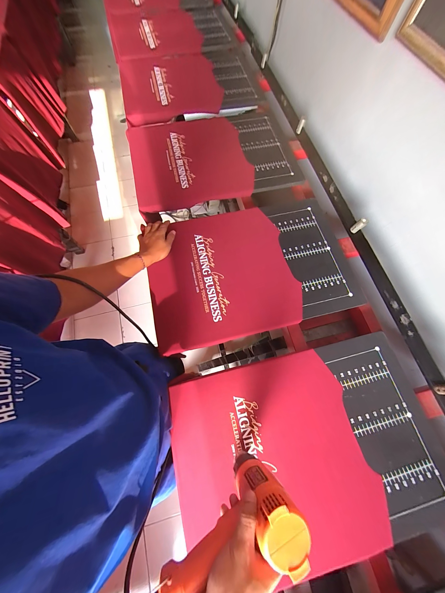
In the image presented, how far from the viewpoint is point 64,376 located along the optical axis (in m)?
0.247

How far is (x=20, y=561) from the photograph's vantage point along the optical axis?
0.158 m

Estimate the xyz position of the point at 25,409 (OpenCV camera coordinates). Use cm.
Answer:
(-18.6, 10.7, 19.2)

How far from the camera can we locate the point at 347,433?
0.474 m

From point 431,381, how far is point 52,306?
2.836 ft

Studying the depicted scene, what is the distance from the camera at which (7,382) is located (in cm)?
18.9

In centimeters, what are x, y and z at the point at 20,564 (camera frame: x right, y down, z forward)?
(-15.7, 20.8, 15.7)

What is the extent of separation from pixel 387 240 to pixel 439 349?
1.216ft

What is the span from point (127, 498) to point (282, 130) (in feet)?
4.497

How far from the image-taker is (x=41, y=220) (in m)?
1.027

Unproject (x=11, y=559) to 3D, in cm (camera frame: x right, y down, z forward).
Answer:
(-16.1, 20.1, 15.5)

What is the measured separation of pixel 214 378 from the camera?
1.654 ft

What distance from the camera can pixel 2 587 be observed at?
0.145 meters

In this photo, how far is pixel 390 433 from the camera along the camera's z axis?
0.482 metres

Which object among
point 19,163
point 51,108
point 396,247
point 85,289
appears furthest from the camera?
point 51,108

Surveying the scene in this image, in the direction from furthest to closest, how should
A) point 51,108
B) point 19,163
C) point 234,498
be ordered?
point 51,108 > point 19,163 > point 234,498

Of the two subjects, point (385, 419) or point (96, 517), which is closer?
point (96, 517)

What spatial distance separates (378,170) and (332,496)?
0.898 m

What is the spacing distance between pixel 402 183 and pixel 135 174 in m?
1.080

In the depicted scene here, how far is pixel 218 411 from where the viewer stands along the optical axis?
48.2 centimetres

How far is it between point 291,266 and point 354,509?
578mm

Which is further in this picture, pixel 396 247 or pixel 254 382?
pixel 396 247

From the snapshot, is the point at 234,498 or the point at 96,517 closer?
the point at 96,517
